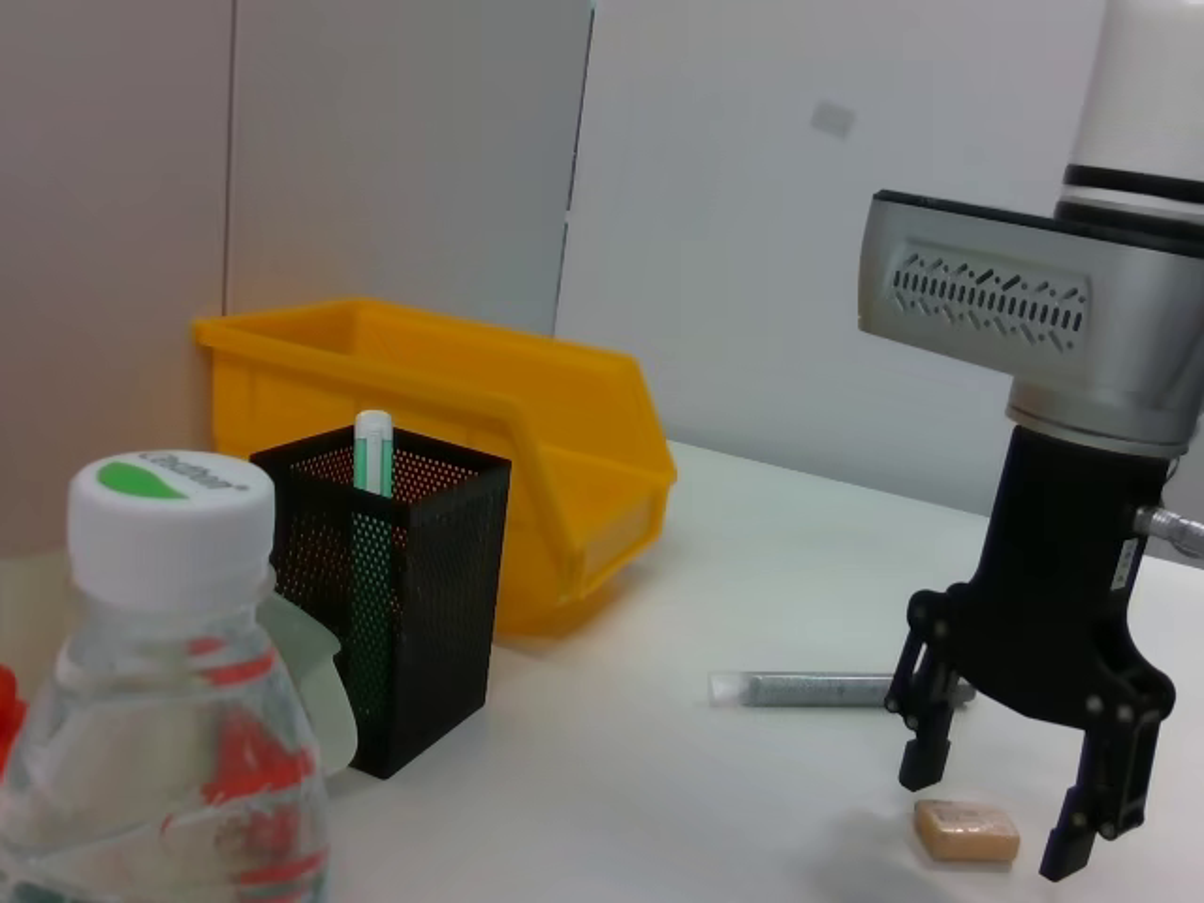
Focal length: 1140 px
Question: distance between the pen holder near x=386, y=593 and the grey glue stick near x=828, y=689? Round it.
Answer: 9 inches.

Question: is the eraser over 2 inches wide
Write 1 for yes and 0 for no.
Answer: 0

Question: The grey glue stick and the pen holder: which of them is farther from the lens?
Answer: The grey glue stick.

